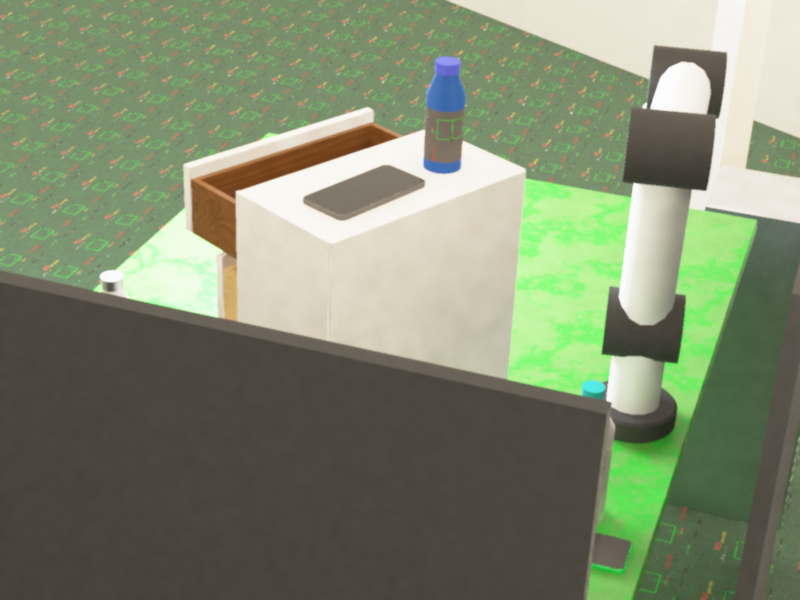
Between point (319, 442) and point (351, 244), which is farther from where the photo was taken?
point (351, 244)

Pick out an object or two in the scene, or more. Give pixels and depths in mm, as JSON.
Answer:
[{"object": "bottle", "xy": [444, 119], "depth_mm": 1834}]

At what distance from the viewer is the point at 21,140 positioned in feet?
16.69

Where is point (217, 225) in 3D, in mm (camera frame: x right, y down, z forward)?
(-224, -92, 1873)

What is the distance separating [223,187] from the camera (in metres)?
1.92

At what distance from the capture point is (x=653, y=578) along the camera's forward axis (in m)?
3.23

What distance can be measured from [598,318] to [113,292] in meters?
0.92

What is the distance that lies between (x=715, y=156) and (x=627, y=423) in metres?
1.87

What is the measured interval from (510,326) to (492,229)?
165 mm

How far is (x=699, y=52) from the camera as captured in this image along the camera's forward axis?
7.570 ft

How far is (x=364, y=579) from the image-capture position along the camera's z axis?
4.714 ft

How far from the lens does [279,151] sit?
196.9cm

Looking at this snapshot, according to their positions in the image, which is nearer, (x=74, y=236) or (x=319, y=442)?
(x=319, y=442)

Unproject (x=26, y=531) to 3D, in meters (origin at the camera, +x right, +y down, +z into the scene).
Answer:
(-0.382, 0.237, 1.561)

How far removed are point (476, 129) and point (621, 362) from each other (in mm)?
3163

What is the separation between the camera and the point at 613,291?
2215 millimetres

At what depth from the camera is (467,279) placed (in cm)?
189.1

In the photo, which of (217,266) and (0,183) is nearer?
(217,266)
